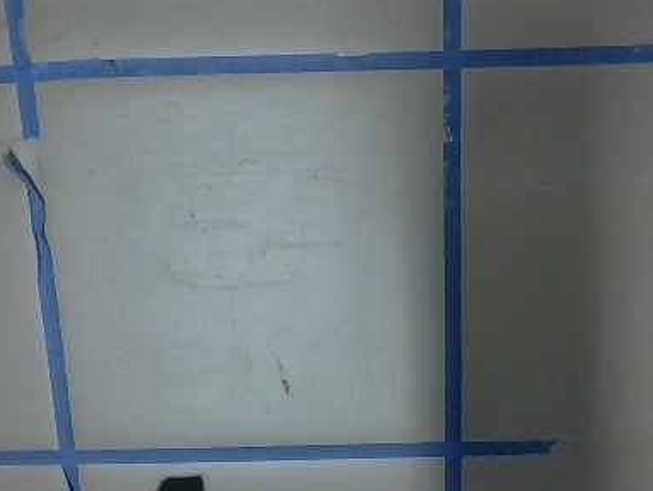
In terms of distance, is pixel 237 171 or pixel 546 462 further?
pixel 546 462

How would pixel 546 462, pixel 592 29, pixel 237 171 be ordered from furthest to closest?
pixel 546 462 → pixel 237 171 → pixel 592 29

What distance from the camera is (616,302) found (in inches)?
18.23

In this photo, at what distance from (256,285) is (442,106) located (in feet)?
0.50

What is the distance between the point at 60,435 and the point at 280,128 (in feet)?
0.79

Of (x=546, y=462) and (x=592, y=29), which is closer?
(x=592, y=29)

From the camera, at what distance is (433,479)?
0.50m

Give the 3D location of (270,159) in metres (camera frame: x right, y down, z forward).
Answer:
(-0.032, -0.050, 0.456)

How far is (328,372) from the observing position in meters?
0.49

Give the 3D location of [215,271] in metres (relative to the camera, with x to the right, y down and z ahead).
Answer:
(-0.065, 0.015, 0.476)

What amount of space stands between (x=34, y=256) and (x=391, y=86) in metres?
0.23

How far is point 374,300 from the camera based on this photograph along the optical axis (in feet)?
1.55

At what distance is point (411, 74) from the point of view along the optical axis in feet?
1.43

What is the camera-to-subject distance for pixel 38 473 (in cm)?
51.9

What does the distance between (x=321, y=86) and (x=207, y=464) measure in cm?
24.8

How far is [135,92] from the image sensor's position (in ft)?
1.48

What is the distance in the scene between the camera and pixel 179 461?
0.51 m

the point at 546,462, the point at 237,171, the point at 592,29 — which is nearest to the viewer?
the point at 592,29

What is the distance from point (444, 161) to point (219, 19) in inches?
5.86

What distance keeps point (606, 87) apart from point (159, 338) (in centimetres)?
30.1

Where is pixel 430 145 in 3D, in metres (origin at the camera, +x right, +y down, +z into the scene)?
(0.060, -0.057, 0.447)

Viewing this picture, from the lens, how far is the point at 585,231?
0.45 metres

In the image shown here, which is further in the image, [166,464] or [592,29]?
[166,464]
